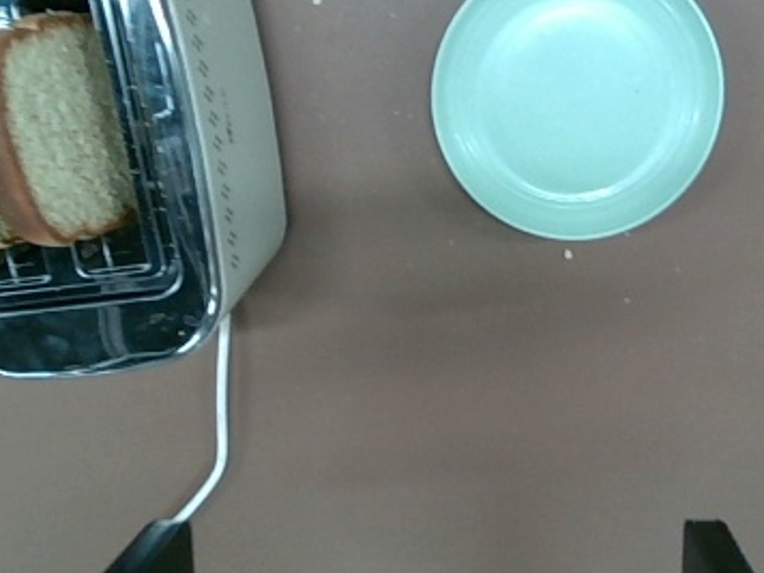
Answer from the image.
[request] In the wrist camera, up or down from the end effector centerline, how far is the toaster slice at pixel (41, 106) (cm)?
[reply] up by 9.7 cm
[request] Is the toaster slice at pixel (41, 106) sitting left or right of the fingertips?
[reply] left
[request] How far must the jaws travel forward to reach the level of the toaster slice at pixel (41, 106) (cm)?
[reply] ~22.4 cm
